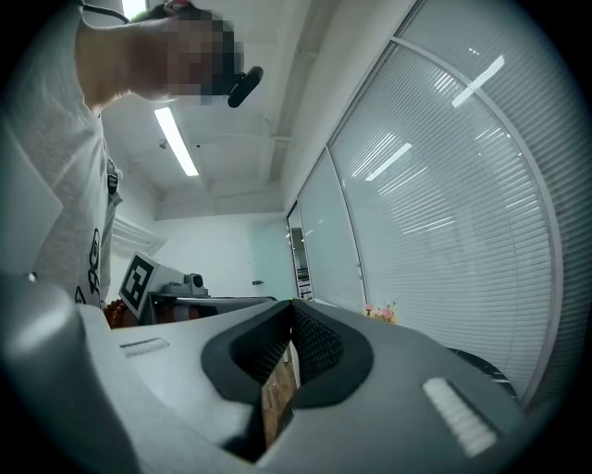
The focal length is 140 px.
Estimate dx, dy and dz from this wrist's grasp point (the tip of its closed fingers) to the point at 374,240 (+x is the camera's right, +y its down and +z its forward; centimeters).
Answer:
(55.8, -0.3, 79.4)

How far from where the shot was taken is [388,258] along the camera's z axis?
78.3 cm

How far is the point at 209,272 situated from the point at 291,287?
72.07 inches

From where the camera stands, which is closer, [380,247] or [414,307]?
[414,307]

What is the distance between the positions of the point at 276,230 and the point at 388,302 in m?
2.748

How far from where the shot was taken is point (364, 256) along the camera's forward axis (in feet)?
3.245

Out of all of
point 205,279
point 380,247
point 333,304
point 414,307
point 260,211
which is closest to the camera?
point 414,307

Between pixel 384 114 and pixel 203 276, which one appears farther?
pixel 203 276

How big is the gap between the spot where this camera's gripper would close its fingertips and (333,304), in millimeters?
1621

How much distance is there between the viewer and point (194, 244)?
2.726 metres

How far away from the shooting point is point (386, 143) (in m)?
0.698

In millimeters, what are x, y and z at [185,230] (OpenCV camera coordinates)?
(-2530, -49, 2742)

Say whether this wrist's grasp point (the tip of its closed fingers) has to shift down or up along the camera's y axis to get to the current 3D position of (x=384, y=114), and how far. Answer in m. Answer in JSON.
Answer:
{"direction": "up", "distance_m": 0.813}

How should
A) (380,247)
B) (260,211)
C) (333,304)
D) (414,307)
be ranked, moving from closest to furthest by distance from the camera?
(414,307) → (380,247) → (333,304) → (260,211)

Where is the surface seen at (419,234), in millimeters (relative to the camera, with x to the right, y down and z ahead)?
(645, 8, 587)

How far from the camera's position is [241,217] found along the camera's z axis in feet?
10.352

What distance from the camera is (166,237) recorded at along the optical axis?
2592 millimetres

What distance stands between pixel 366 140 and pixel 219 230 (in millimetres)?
3127

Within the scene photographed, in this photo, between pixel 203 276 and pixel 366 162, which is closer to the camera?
pixel 366 162

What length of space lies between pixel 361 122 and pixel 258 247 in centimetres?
283.3

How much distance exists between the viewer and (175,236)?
2649 millimetres

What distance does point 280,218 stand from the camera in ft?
11.059

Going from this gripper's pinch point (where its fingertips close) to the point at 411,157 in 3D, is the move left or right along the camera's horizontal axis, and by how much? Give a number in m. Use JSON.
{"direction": "right", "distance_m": 0.627}

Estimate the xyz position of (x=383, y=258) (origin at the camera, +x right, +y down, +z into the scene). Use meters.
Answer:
(0.581, 0.169, 0.826)

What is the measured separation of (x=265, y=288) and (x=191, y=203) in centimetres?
269.6

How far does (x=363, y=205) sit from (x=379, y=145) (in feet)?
1.439

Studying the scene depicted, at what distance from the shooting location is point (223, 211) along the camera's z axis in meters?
3.081
